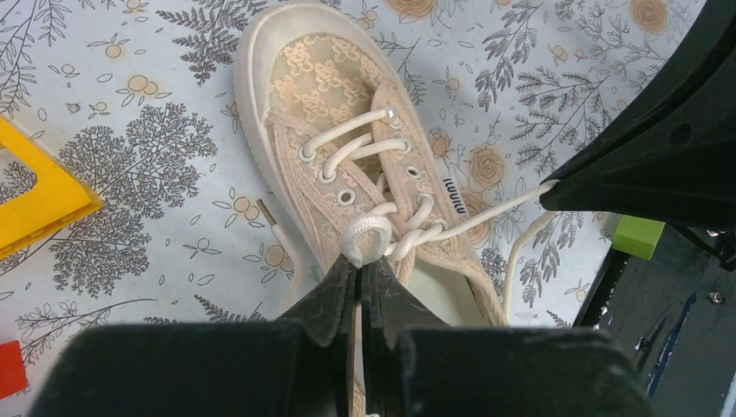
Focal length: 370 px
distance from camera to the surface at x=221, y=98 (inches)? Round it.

About 9 in.

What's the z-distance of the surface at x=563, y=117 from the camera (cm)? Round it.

About 29 cm.

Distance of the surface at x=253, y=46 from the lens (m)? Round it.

About 0.19 m.

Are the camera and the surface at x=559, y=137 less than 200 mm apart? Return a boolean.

False

